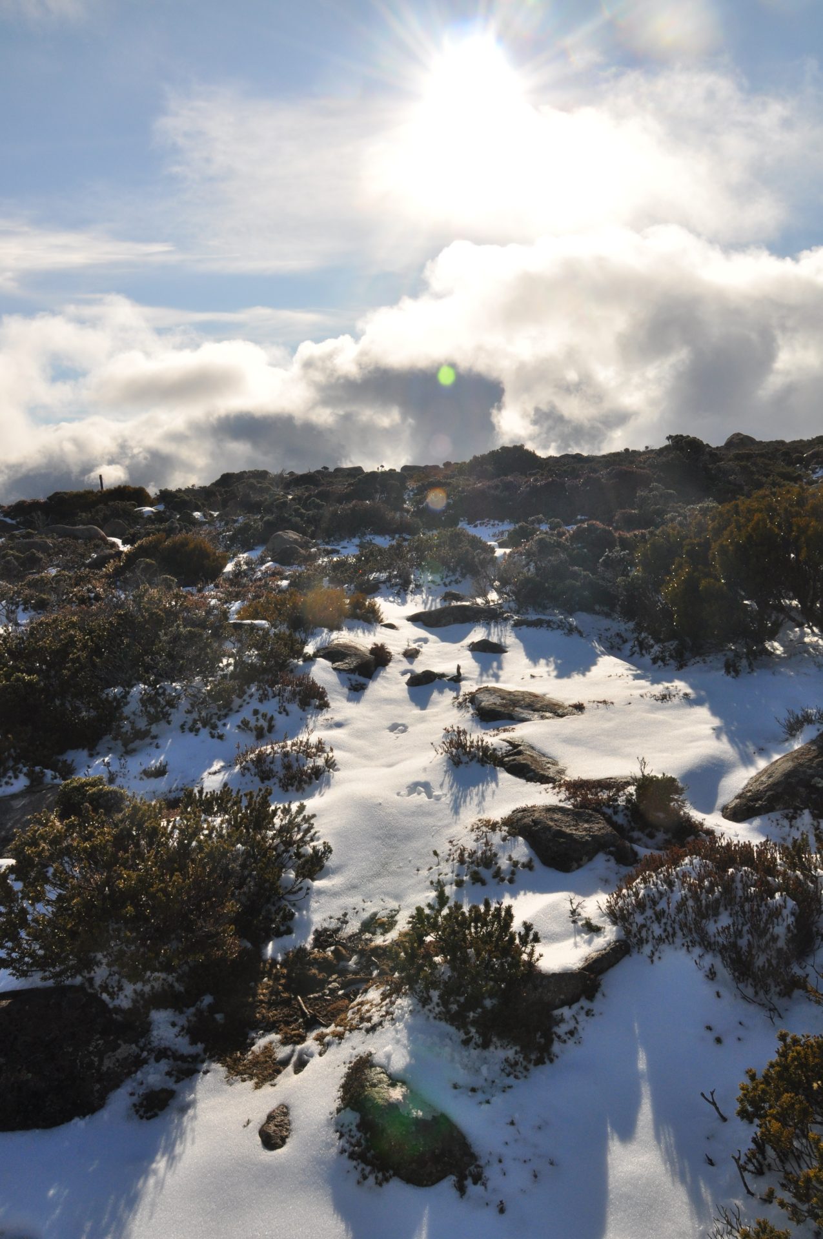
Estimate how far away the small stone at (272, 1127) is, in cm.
412.5
